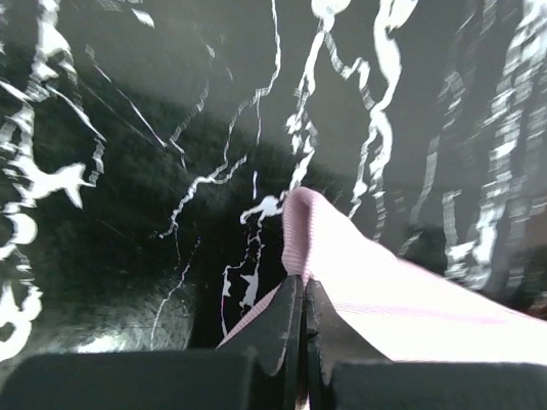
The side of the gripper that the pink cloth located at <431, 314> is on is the right.
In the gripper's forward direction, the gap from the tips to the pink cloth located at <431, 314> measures 0.027 m.
